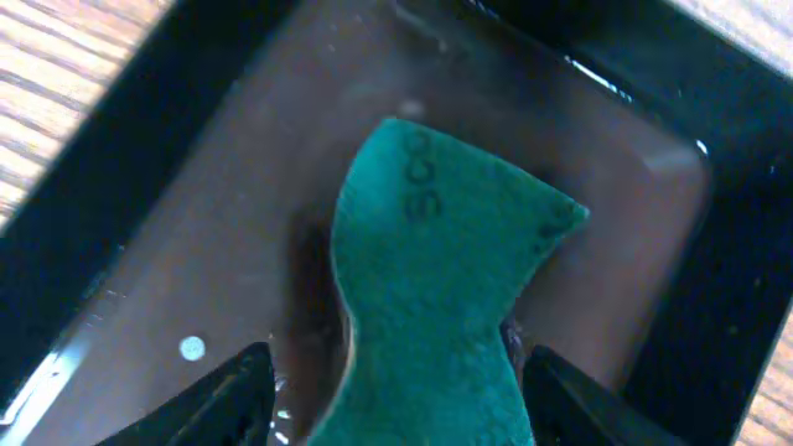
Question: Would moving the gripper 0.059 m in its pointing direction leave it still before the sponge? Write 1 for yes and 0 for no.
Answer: 0

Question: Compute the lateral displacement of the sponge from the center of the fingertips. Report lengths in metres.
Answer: 0.016 right

